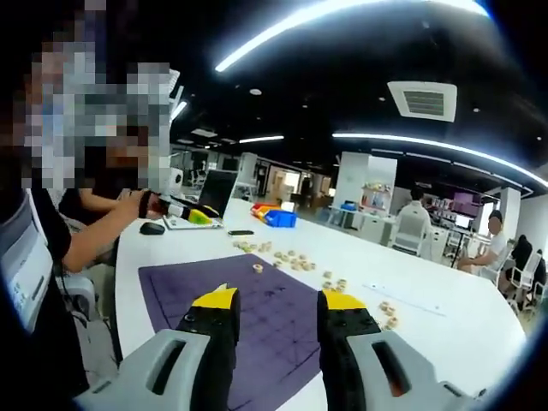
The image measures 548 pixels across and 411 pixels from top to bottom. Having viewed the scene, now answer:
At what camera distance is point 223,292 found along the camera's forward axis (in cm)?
10.0

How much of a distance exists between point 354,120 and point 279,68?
1865mm

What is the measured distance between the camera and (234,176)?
80.3cm

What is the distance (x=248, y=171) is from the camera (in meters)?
5.28

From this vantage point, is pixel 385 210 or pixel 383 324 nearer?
pixel 383 324

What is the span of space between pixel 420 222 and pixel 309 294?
252.8cm

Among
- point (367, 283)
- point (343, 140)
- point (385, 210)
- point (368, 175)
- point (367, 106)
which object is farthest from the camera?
point (343, 140)

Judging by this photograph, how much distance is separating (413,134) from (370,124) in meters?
0.97

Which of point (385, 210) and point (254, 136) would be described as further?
point (254, 136)

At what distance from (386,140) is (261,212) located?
165.76 inches

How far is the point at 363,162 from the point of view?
4.79 metres

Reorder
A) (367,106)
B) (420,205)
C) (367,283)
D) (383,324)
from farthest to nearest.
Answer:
(367,106), (420,205), (367,283), (383,324)

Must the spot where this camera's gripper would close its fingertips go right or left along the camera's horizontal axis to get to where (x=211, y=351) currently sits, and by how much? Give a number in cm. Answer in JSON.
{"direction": "left", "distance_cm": 3.7}

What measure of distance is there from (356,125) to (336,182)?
2269 millimetres

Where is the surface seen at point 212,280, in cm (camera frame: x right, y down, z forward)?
(-15.3, 17.2, 37.5)

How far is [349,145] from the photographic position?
475.7 centimetres

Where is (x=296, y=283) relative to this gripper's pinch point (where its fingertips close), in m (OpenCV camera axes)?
(0.035, 0.145, 0.308)

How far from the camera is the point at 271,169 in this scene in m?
5.32

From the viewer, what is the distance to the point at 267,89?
2688 mm

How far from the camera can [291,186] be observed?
534.8 cm

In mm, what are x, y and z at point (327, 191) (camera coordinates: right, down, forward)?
(1476, -460, 5306)

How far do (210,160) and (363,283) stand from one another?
555.2cm

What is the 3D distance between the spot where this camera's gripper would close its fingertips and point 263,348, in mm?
185

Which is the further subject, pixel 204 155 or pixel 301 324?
pixel 204 155

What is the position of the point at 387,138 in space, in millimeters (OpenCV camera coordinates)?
(2368, -1489, 3209)

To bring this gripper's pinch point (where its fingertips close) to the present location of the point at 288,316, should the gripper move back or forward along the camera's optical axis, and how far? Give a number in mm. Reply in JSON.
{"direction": "forward", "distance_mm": 174}

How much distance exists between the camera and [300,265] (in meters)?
0.55
